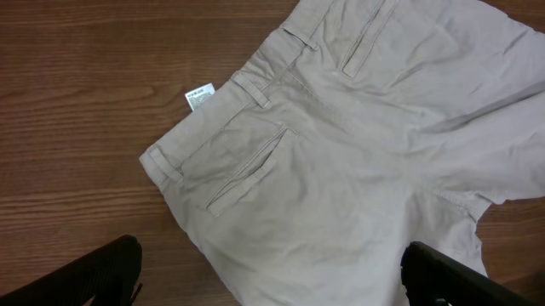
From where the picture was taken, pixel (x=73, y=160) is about 32.9 centimeters away.
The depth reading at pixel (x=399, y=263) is 36.8 centimeters.
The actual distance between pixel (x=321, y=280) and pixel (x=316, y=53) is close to 30.0 centimeters.
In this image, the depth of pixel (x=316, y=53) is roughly 37.7 centimeters.
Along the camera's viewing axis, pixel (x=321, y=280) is 35.3 centimeters out.
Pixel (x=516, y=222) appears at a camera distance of 39.3 centimeters.
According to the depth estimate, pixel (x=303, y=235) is 35.5 centimeters from the camera.
